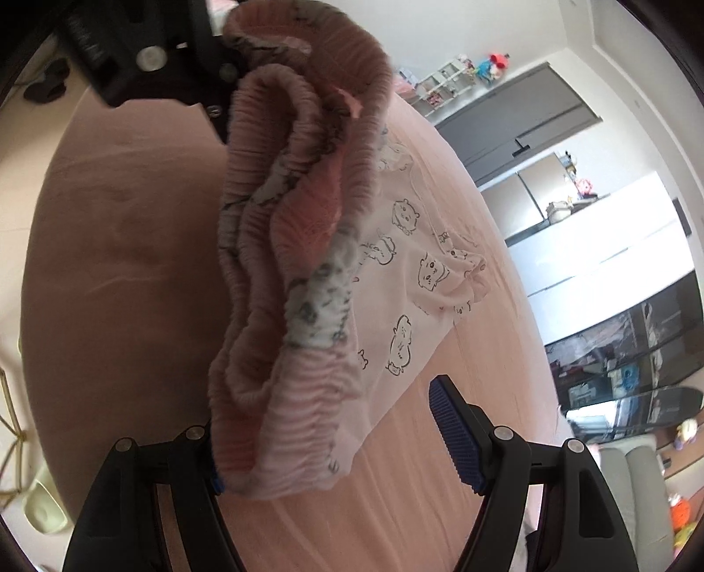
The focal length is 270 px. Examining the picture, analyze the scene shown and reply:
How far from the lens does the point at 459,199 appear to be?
653 millimetres

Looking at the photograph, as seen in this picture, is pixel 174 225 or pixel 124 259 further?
pixel 174 225

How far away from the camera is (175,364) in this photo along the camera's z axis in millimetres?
98

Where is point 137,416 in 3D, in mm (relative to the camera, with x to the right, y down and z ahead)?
(-84, 43, 77)

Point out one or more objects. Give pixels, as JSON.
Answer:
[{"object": "trouser legs", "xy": [423, 282]}, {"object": "waistband", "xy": [282, 247]}]

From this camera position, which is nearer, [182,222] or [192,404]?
[192,404]

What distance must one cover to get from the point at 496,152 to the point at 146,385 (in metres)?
2.806

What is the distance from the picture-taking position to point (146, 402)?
3.25 inches

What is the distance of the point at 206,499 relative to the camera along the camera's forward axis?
0.047 metres

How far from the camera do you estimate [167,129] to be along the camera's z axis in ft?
0.408

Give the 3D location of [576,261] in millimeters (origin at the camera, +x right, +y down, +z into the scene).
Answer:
(1519, -316, 1368)

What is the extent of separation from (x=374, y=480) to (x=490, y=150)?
2776 millimetres

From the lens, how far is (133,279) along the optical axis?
9.4 cm

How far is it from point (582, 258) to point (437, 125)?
196.3cm

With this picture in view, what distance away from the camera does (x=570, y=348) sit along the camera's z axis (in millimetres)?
1454

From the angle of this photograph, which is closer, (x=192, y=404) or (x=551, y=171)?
(x=192, y=404)

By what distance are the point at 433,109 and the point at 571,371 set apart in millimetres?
2624

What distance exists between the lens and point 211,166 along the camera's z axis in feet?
0.476
